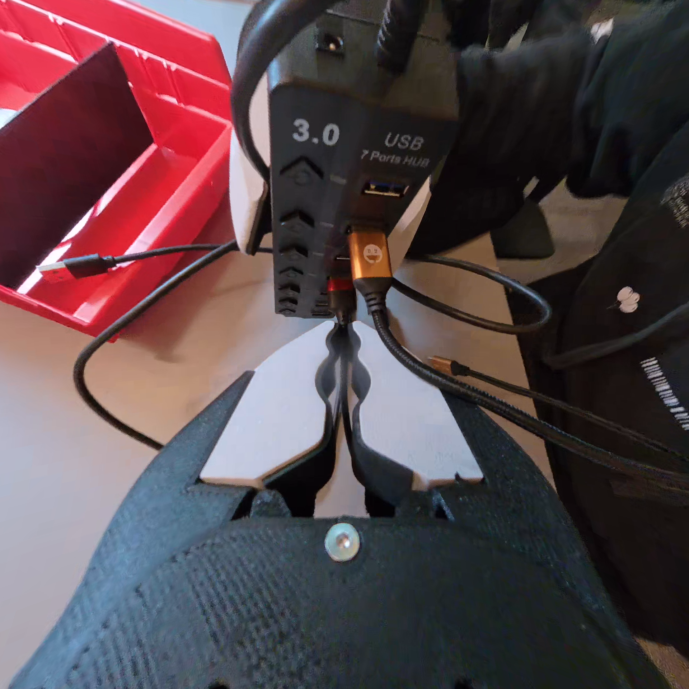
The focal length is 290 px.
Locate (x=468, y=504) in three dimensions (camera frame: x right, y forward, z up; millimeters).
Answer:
(26, 60, -33)

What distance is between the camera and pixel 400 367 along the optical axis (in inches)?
3.88

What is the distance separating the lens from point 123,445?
0.672ft

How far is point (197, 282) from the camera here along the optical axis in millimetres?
251

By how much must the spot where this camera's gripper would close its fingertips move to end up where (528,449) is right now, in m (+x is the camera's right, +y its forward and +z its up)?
(0.153, 0.095, -0.096)

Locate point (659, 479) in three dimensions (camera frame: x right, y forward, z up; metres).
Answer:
(0.096, 0.088, -0.041)

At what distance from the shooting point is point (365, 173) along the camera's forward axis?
84 millimetres

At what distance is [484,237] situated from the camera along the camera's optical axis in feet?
1.000

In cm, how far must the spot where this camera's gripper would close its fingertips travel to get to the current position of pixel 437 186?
23.1

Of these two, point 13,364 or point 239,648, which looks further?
point 13,364

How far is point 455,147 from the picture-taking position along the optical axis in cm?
27.5

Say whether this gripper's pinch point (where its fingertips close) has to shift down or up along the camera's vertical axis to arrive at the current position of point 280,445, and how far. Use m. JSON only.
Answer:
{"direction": "down", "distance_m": 0.034}

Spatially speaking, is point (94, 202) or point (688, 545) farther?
point (94, 202)

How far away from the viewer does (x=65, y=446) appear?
0.656 feet

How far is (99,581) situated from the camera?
4.8cm

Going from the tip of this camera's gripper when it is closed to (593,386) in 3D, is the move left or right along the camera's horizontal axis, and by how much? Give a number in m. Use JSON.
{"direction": "right", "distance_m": 0.196}

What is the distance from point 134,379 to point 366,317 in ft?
0.625

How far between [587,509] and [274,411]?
269 millimetres

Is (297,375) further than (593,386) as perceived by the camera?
No

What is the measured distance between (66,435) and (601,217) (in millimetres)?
1880

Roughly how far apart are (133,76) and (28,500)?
1.063 feet

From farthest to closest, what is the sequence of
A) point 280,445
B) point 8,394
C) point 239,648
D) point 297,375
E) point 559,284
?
point 559,284 → point 8,394 → point 297,375 → point 280,445 → point 239,648

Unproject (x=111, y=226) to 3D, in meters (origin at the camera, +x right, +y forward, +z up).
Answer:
(-0.204, 0.254, 0.103)

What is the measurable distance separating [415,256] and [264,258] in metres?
0.136

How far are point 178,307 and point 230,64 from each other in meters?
0.311

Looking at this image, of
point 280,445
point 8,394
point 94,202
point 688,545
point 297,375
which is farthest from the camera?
point 94,202

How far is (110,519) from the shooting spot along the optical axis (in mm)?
190
